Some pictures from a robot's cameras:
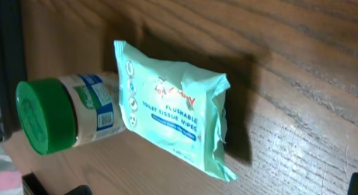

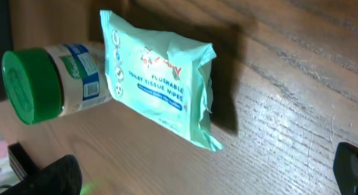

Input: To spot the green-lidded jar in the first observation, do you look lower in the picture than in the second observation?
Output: yes
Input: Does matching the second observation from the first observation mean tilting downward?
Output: yes
